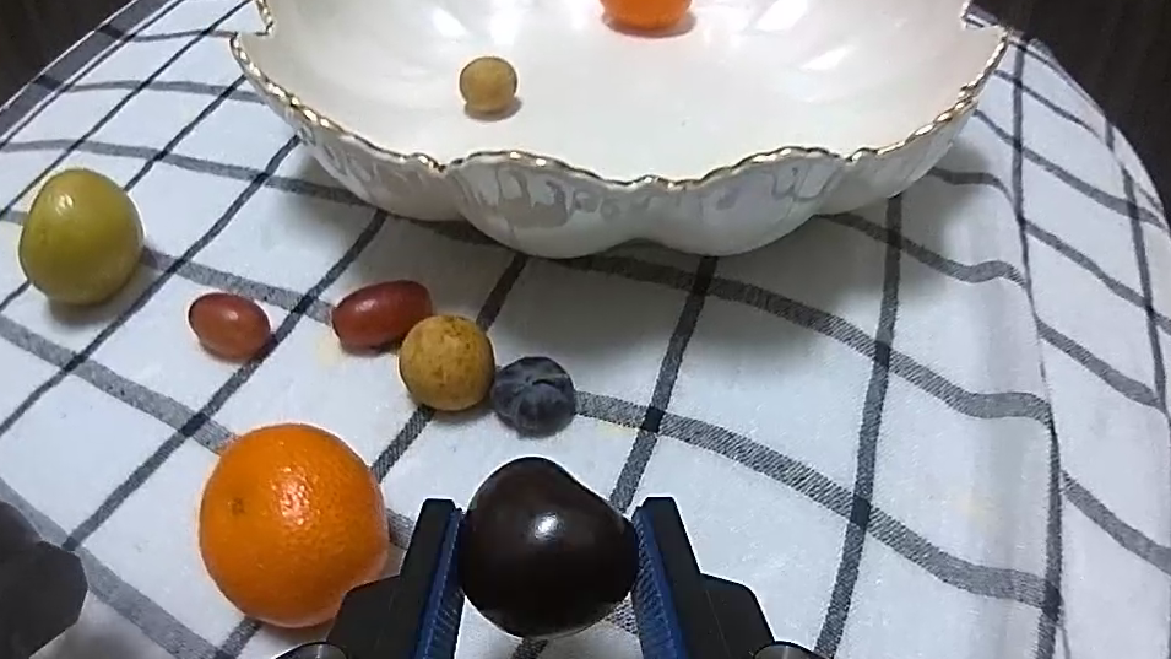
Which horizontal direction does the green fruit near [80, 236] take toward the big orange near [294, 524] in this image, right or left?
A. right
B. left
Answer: A
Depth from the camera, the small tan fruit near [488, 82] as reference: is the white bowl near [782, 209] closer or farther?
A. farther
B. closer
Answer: B
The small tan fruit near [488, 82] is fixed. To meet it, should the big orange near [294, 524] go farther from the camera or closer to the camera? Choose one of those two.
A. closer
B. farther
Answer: B
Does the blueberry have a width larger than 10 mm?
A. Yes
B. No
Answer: A
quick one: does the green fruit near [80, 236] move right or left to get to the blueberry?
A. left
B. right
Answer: B
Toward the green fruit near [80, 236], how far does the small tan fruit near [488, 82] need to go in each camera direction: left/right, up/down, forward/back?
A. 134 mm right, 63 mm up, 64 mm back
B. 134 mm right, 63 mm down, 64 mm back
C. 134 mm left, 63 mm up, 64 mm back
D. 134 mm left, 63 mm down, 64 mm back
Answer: D
